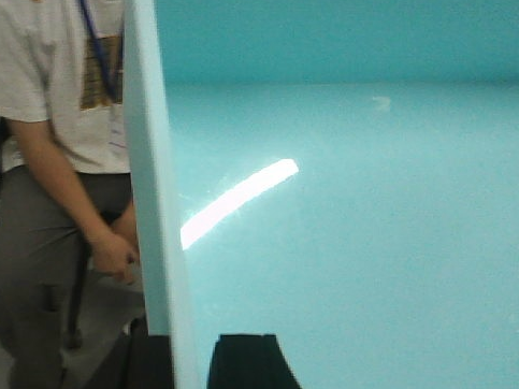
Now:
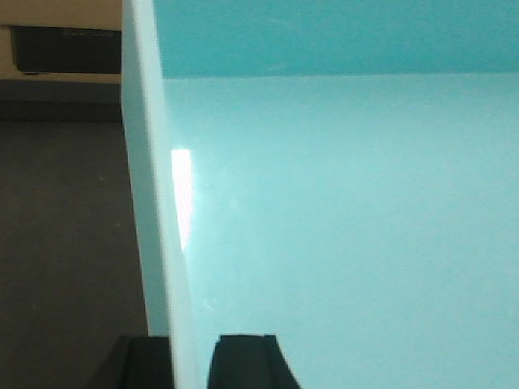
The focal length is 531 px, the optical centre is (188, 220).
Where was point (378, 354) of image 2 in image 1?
[400, 327]
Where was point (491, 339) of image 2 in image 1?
[505, 316]
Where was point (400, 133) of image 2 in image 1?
[421, 127]
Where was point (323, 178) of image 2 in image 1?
[351, 168]
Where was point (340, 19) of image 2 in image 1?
[366, 21]
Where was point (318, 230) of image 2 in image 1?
[346, 214]
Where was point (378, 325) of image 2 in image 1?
[401, 301]
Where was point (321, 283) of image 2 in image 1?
[349, 262]
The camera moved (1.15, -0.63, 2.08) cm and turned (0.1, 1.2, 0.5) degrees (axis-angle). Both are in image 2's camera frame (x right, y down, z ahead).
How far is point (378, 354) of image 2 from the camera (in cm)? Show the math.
In image 1: (400, 327)
Lens distortion: small
Without the rotation = (400, 327) rotated by (-0.1, -1.2, -0.5) degrees = (388, 325)
Parallax in y = 325 - 354 = -29 px
Pixels from centre = 325 - 220 = 105 px
Depth = (focal length · move down - pixels from centre · move ahead) / parallax = (531 · (-0.63) - 105 · 2.08) / (-29) = (-334.53 - 218.4) / (-29) = -552.93 / (-29) = 19.1 cm
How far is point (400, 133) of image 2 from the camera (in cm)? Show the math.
In image 1: (421, 127)
Lens distortion: small
Without the rotation = (421, 127) rotated by (-0.1, -1.2, -0.5) degrees = (407, 127)
Parallax in x = 407 - 400 = 7 px, too small to triangulate
Estimated depth ≈ 23.4 cm
